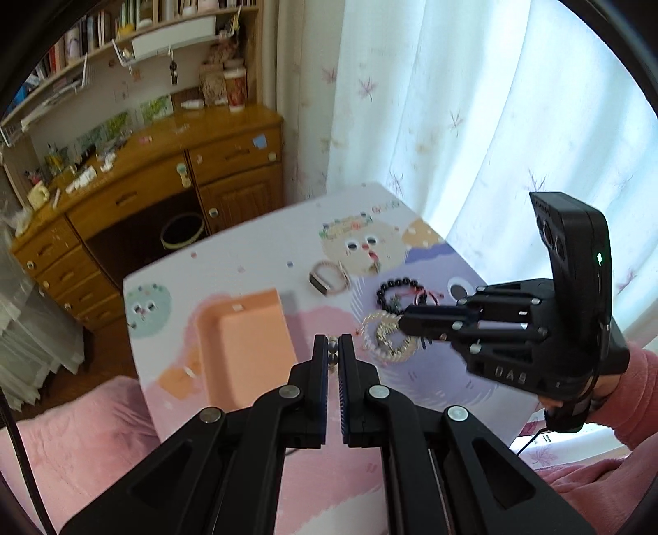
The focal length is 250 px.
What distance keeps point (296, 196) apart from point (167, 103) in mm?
823

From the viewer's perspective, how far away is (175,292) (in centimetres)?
40.4

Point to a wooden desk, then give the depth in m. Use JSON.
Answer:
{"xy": [144, 193], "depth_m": 0.643}

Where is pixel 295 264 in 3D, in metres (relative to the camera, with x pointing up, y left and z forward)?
(0.026, 0.058, 0.461)

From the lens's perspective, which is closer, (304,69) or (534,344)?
(534,344)

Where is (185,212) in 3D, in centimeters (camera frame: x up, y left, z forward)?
(34.8, 74.2, 114.8)

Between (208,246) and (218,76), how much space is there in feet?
2.874

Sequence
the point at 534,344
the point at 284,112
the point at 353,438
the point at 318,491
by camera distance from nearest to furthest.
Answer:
the point at 353,438 → the point at 534,344 → the point at 318,491 → the point at 284,112

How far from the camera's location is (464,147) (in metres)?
0.397

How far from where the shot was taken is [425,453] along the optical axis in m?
0.049

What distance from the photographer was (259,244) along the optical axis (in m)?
0.482

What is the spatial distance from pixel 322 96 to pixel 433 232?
0.452 metres

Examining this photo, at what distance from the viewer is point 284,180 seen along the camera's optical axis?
3.222ft

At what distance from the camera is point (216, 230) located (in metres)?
0.952

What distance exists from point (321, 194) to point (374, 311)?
48.2 cm

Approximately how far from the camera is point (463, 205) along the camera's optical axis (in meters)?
0.444

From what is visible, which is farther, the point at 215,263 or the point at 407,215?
the point at 407,215

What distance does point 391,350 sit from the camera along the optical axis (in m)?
0.374

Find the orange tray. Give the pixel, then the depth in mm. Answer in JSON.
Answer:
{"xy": [243, 345], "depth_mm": 362}

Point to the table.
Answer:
[411, 395]
